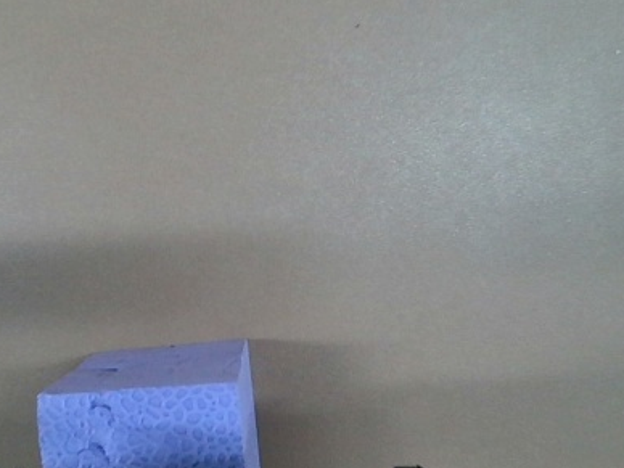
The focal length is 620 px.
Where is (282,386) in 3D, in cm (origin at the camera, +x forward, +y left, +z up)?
(23.7, 1.2, -5.8)

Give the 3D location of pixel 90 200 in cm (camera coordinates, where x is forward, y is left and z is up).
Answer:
(22.9, 8.4, 1.3)

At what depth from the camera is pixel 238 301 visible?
23.4 cm

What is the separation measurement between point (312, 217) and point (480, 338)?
0.078 m

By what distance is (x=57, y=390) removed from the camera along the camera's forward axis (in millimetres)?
177

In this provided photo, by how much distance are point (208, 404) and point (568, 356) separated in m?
0.145

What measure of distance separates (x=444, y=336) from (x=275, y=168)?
9.0cm

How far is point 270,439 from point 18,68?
0.560ft

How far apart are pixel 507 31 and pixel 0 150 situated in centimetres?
19.4

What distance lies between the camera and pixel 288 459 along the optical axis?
0.780 feet

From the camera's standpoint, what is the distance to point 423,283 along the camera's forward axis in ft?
0.784

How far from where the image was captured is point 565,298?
24.3cm

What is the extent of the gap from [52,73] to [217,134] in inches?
2.61

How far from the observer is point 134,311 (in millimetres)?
232

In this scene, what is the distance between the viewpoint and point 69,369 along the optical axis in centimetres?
23.1

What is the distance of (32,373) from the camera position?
229 mm

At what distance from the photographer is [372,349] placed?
23.8 cm

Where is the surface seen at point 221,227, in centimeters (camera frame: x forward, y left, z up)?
(23.3, 3.4, 0.2)
